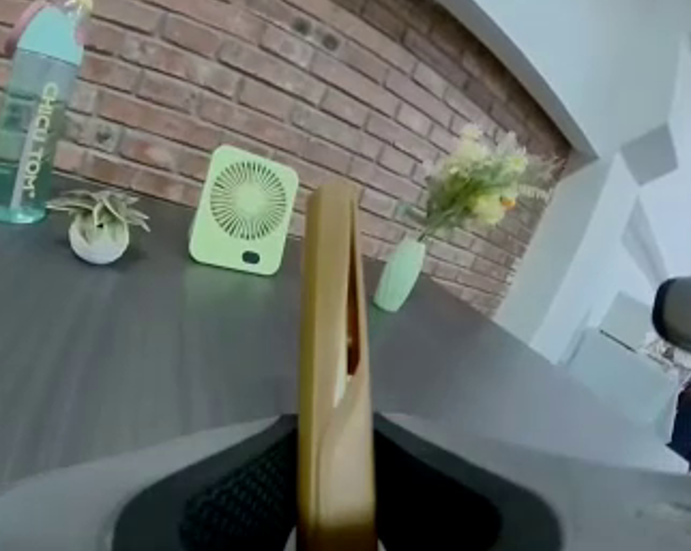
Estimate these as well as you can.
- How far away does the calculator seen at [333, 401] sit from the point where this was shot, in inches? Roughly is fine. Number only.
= 4
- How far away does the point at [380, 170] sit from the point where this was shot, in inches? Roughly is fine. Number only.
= 31
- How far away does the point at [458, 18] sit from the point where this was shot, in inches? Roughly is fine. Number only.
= 25
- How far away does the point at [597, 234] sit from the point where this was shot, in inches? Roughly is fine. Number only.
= 43
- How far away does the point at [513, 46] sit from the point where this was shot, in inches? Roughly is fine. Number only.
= 26
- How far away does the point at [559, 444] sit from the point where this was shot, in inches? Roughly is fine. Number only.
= 13
